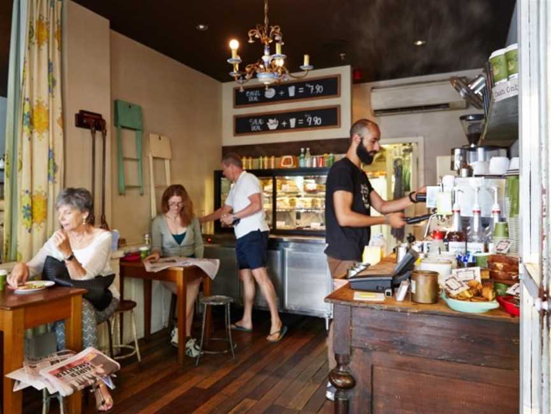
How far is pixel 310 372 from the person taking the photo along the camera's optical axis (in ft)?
10.0

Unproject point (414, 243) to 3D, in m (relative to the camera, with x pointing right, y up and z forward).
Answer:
(0.85, -0.22, 2.55)

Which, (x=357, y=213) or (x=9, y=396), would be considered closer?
(x=9, y=396)

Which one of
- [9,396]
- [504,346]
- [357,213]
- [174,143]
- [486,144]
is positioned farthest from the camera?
[174,143]

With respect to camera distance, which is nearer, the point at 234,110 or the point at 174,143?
the point at 174,143

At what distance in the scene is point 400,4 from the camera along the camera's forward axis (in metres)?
3.31

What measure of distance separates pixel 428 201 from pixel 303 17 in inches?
82.0

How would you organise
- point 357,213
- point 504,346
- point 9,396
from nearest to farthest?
point 504,346 < point 9,396 < point 357,213

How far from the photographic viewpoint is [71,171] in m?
3.23

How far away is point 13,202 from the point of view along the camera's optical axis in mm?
2879

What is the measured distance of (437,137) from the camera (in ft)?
17.4

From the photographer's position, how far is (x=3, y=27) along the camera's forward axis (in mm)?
3479

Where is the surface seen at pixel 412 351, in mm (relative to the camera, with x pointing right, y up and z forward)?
(486, -509, 1476)

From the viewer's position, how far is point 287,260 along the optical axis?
4.39 meters

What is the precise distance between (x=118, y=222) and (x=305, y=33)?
8.04 feet

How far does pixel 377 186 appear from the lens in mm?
6184

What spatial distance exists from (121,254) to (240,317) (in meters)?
1.63

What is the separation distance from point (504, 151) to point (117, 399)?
312cm

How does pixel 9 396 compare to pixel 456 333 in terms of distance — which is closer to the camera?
pixel 456 333

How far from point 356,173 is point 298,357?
1.56 meters

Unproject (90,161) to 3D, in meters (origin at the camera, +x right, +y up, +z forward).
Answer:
(-1.51, 0.37, 3.42)

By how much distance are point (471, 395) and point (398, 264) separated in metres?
0.53

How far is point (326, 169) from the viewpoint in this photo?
4.67m
